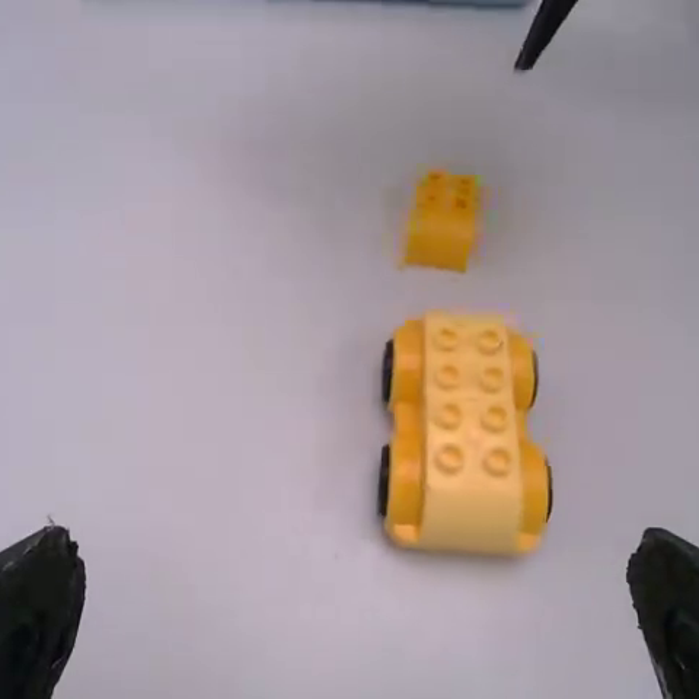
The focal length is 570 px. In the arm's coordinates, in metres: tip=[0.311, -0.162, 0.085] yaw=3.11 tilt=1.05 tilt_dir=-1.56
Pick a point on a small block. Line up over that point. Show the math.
Small block: pixel (444, 223)
Going straight down, the gripper lands at: (373, 652)
Error right in the image ≈ 0.040 m
Error up in the image ≈ 0.184 m
Image right, in the arm's axes = (cos(yaw), sin(yaw)) = (cos(3.11), sin(3.11)) = (-1.000, 0.032)
Image up, in the arm's axes = (-sin(yaw), cos(yaw)) = (-0.032, -1.000)
Move = error right × image right + error up × image up = 0.040 × (-1.000, 0.032) + 0.184 × (-0.032, -1.000) = (-0.046, -0.183) m
Goal = tip + move = (0.311, -0.162) + (-0.046, -0.183) = (0.265, -0.345) m
Distance to move = √((-0.046)² + (-0.183)²) = 0.189 m
Lined up to begin with (within 0.02 m)? 0.189 ≥ 0.02, so no
